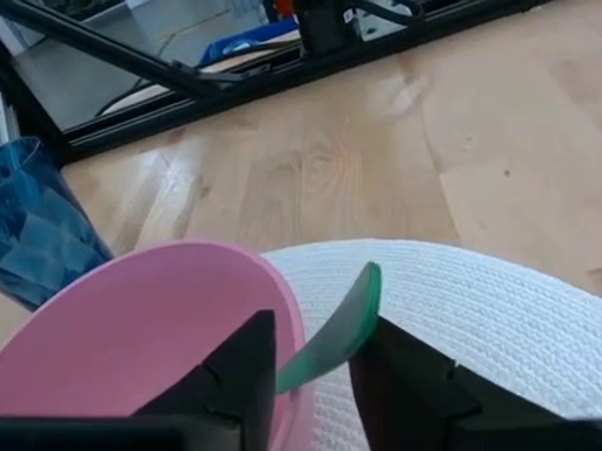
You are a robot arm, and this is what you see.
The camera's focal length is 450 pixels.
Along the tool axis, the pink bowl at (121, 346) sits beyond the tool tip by 94 mm.
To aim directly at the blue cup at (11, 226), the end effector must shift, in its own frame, down.
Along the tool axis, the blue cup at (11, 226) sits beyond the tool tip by 151 mm.
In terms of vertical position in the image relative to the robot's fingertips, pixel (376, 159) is further up.
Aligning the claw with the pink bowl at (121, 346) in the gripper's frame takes 83 mm left and 67 mm down.
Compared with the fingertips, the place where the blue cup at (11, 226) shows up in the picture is higher.
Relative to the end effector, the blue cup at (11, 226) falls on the left.
